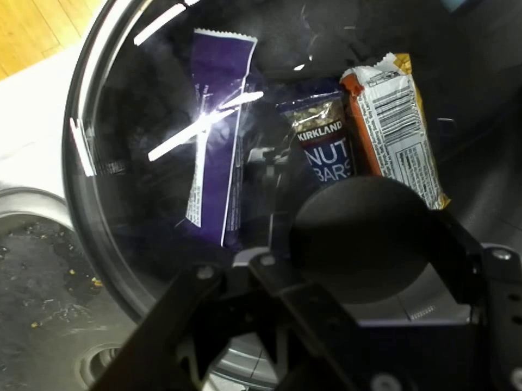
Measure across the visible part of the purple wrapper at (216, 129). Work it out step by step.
Physical size ≈ 13.6 cm
Opposite edges: (207, 240), (225, 32)
Size in the image = √((225 - 207)² + (240 - 32)²) = 209 px
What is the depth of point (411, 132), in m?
0.245
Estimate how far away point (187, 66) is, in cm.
23.8
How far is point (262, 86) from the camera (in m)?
0.254
